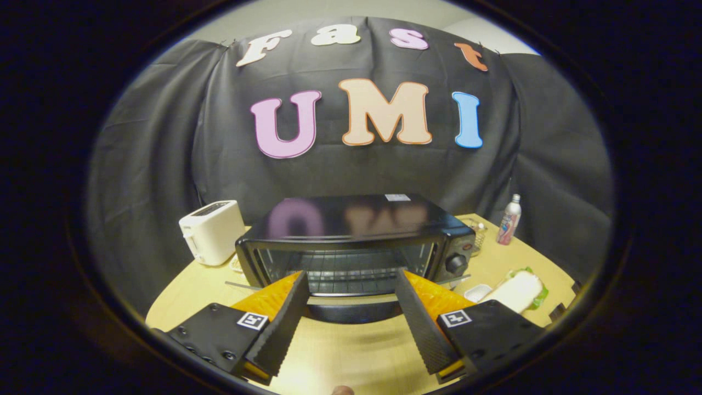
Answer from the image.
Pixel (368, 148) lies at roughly 64.8 cm from the camera.
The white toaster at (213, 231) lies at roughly 36.7 cm from the camera.
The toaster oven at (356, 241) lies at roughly 20.2 cm from the camera.
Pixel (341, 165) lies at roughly 66.8 cm from the camera.
